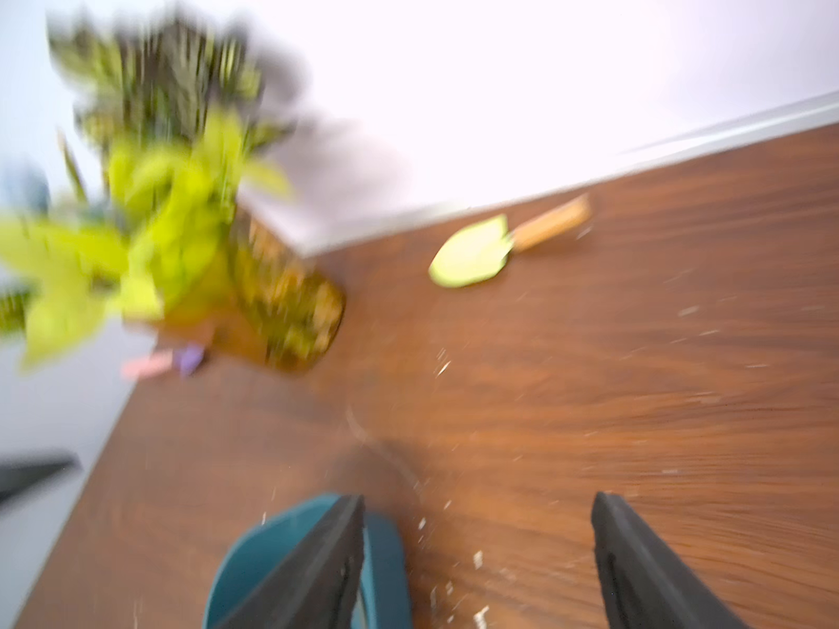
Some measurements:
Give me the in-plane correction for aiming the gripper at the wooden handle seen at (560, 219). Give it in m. Move 0.101 metres to the right and 0.009 metres up to align with the wooden handle seen at (560, 219).
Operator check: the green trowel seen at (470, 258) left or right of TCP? right
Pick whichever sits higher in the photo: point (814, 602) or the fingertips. In the photo, the fingertips appear higher than point (814, 602).
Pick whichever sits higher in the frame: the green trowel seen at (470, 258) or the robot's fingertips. The green trowel seen at (470, 258) is higher in the frame.
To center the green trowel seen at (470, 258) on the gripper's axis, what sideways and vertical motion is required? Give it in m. Aligning the claw with the green trowel seen at (470, 258) in the gripper's own frame takes 0.010 metres to the right and 0.044 metres down.
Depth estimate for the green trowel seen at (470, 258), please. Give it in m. 0.424 metres, roughly.
